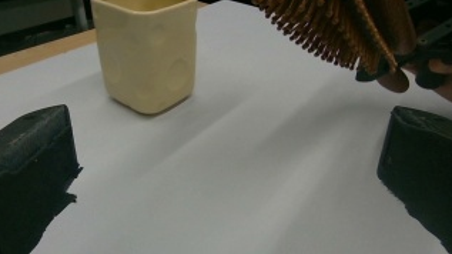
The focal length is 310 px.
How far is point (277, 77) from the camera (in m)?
0.408
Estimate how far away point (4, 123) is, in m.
0.306
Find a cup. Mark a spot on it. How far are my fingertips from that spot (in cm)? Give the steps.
Where the fingertips would meet: at (233, 146), depth ~ 11.2 cm
Cup: at (147, 46), depth ~ 27.2 cm
Forward = object depth - fingertip depth = 27.2 - 11.2 = 16.0 cm
Right of the fingertips ~ -6.0 cm
Down from the fingertips ~ -7.8 cm
Distance = sqrt(forward**2 + right**2 + down**2) = sqrt(16.0**2 + (-6.0)**2 + (-7.8)**2) = 18.8 cm
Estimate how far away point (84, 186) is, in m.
0.247
